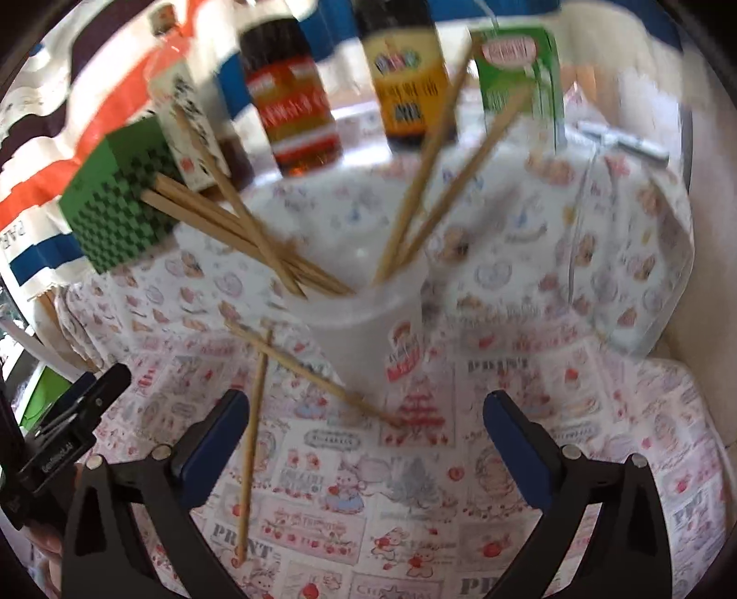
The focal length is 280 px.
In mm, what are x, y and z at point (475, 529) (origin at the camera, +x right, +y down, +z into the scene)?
(64, 129, 121)

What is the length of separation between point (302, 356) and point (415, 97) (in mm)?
242

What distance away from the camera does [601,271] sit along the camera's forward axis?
200 millimetres

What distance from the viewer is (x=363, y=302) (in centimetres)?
14.8

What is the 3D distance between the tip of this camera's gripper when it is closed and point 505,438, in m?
0.067

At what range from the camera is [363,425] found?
0.197 m

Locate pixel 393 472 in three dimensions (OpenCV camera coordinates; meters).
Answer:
(0.018, 0.106, 0.164)

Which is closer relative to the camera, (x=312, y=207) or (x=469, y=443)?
(x=469, y=443)

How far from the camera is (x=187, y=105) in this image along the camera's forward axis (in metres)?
0.163

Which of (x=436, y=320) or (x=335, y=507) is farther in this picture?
(x=436, y=320)

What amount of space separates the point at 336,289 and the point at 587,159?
22.6cm

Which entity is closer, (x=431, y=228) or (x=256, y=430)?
(x=431, y=228)

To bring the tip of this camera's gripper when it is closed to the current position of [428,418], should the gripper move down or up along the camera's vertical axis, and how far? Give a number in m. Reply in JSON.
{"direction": "down", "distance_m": 0.040}

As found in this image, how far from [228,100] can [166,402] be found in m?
0.329

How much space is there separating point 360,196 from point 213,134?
153mm

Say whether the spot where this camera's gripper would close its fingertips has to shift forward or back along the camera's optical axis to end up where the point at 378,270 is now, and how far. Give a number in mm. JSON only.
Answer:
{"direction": "forward", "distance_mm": 20}

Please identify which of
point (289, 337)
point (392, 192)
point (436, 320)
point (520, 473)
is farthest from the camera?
point (289, 337)

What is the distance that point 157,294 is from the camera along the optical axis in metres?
0.291

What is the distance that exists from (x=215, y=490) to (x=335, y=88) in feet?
1.181

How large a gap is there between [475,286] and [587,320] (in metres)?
0.144

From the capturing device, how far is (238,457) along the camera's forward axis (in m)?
0.191

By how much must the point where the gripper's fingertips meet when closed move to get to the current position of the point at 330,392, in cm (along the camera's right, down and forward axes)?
(-3.1, 3.1, 9.7)

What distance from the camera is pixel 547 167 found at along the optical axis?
0.158 meters

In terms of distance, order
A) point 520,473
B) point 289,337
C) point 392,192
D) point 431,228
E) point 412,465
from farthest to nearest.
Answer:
1. point 289,337
2. point 392,192
3. point 412,465
4. point 431,228
5. point 520,473

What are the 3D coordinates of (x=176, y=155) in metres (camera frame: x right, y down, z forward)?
(-0.188, -0.154, 0.200)

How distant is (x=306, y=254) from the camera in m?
0.239

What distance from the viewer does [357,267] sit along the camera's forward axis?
23.4 cm
